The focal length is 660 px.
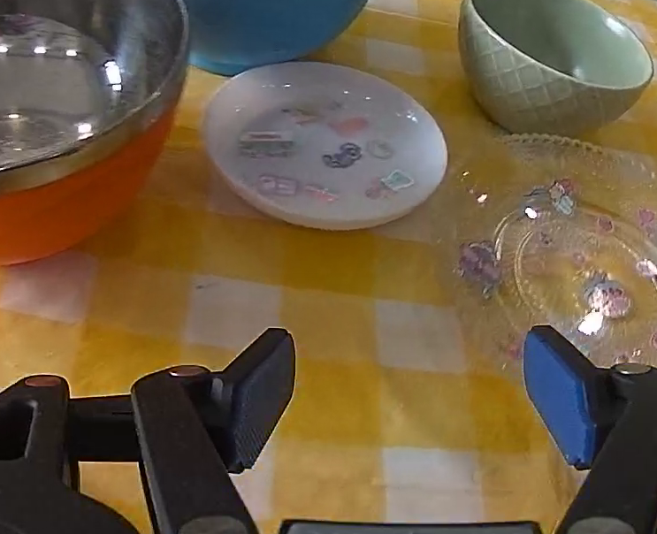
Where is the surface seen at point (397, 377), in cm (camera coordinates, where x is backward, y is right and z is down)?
(-20.5, 2.1, 3.5)

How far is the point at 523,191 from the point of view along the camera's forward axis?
264mm

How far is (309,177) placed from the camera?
0.801 feet

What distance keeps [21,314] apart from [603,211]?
0.755 feet

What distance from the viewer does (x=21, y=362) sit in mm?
181

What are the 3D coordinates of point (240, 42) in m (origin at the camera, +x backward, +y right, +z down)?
(-0.249, -0.036, -0.087)

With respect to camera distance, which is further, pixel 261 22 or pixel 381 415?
pixel 261 22

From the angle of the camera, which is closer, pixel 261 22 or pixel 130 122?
pixel 130 122

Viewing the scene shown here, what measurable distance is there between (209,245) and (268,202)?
0.082ft

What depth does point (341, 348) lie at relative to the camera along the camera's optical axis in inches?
8.17

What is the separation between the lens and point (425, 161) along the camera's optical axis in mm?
252

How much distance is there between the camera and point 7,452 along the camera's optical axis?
87 mm

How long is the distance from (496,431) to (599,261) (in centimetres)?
9.4

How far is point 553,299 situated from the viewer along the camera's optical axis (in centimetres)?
23.4

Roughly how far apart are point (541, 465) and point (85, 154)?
157mm

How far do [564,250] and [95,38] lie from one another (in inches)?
7.58

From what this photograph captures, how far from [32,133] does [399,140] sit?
14.3 centimetres

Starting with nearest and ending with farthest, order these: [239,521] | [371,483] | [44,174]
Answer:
[239,521] < [44,174] < [371,483]

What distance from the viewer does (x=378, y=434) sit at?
0.191 m

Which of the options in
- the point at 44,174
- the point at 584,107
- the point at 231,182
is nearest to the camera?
the point at 44,174

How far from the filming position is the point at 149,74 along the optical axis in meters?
0.188

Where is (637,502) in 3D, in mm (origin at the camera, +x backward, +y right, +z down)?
(-65, 33, 27)

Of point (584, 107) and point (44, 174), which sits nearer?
point (44, 174)
